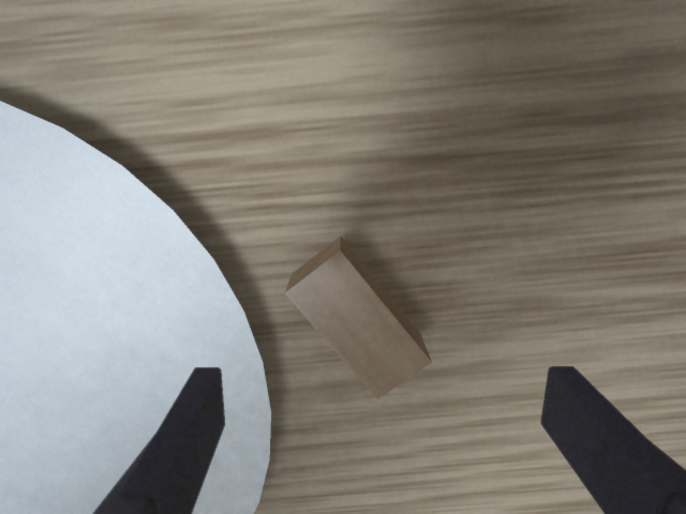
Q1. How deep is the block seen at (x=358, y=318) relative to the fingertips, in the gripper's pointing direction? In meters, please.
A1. 0.074 meters

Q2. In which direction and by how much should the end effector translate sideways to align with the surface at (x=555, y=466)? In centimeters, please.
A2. Right 9.3 centimeters

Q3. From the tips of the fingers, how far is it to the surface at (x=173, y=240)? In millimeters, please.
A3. 111 millimeters

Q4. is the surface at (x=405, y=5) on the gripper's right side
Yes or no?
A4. Yes

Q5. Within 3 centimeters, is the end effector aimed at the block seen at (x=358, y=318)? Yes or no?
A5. Yes

